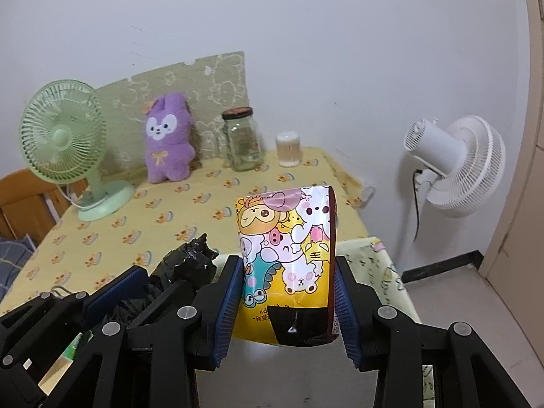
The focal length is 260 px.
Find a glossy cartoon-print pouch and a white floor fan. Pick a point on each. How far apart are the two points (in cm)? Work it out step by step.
Glossy cartoon-print pouch: at (288, 246), depth: about 11.0 cm
White floor fan: at (456, 166), depth: about 54.0 cm
Offset in the image plane: about 43.3 cm
Depth offset = 54.0 - 11.0 = 43.0 cm
Straight-line distance = sqrt(offset in the image plane^2 + depth offset^2) = sqrt(43.3^2 + 43.0^2) = 61.0 cm
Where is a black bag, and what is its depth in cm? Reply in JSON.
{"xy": [186, 267], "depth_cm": 13.4}
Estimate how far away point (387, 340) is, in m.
0.066
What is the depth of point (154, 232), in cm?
41.4
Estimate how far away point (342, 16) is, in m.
0.525
